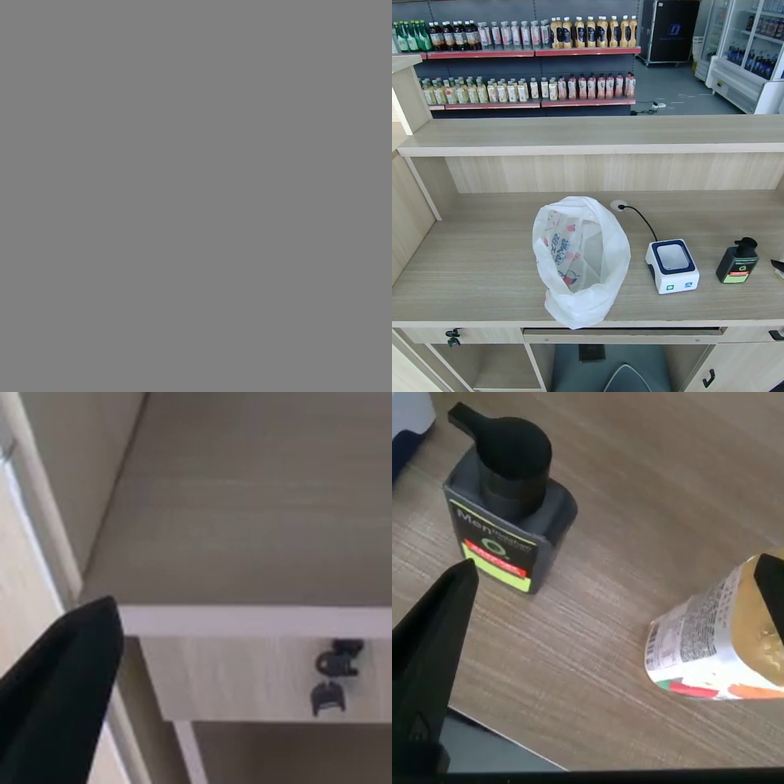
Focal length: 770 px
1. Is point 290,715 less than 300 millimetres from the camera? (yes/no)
No.
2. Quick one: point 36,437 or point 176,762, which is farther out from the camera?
point 176,762
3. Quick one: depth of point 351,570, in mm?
499
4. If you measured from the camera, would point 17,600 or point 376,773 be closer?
point 17,600
